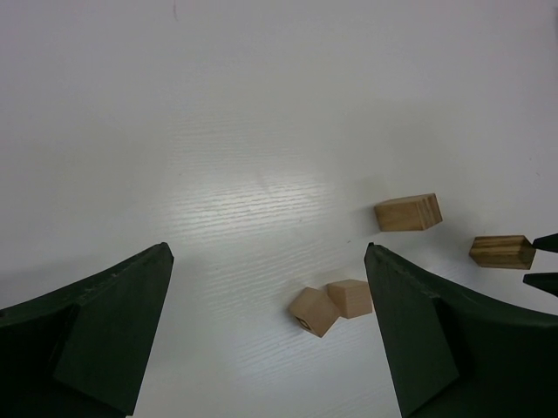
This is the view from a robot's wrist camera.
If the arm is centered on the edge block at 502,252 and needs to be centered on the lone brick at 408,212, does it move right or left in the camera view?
left

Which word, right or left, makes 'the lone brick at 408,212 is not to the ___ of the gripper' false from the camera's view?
right

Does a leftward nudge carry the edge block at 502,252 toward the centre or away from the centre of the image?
toward the centre

